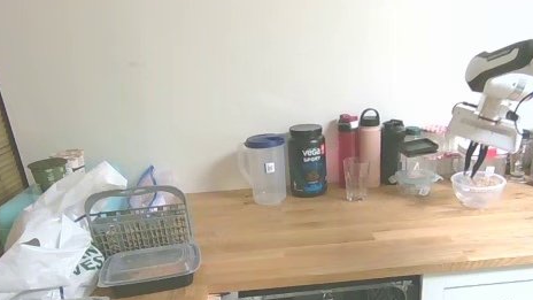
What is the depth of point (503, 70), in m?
1.006
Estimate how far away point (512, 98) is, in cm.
112.8
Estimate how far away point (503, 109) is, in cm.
120.1
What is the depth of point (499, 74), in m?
1.028
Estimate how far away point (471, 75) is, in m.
1.115
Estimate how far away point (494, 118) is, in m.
1.227
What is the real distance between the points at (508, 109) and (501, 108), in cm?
1.8
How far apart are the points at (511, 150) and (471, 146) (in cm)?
10.6
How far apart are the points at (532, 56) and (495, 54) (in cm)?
12.0
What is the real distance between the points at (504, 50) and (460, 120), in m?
0.290
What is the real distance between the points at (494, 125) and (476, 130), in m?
0.049
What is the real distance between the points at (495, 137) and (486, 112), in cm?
7.5
